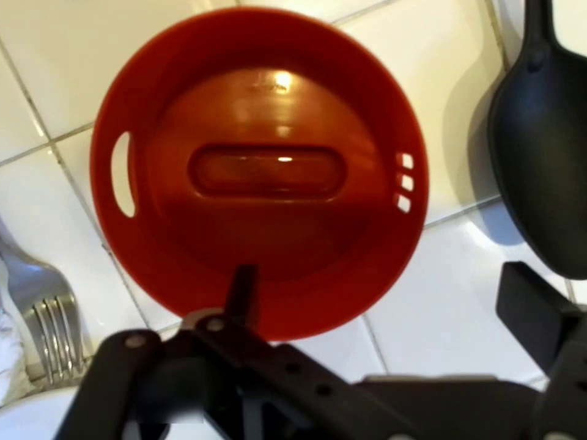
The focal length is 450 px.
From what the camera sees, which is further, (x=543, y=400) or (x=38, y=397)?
(x=38, y=397)

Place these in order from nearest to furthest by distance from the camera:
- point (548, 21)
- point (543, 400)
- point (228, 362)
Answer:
point (543, 400) → point (228, 362) → point (548, 21)

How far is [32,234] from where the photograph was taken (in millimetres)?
234

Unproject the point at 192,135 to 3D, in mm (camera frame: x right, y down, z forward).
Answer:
(-47, -40, 210)

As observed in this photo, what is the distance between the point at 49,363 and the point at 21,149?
114mm

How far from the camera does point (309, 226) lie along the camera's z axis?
0.726 feet

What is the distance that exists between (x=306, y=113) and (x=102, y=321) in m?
0.156

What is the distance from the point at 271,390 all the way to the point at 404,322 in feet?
0.578

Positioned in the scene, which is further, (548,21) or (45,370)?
(45,370)

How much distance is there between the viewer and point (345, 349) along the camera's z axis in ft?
0.824

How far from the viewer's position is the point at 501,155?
20.4 cm

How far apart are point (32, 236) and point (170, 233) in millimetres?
78

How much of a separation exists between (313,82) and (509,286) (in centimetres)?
12.0

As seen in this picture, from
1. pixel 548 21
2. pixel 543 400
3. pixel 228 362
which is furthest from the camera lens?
pixel 548 21

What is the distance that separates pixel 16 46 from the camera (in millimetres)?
214

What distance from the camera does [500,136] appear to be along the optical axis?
0.204m

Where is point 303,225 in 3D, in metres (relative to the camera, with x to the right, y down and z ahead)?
(0.005, 0.003, 0.221)

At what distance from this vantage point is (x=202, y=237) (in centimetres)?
22.0

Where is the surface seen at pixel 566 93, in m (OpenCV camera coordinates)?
(0.126, -0.058, 0.206)

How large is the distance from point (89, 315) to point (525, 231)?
22.6 centimetres

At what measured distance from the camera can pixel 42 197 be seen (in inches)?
9.04

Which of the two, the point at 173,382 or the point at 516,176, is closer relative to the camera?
the point at 173,382

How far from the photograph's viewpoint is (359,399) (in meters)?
0.079
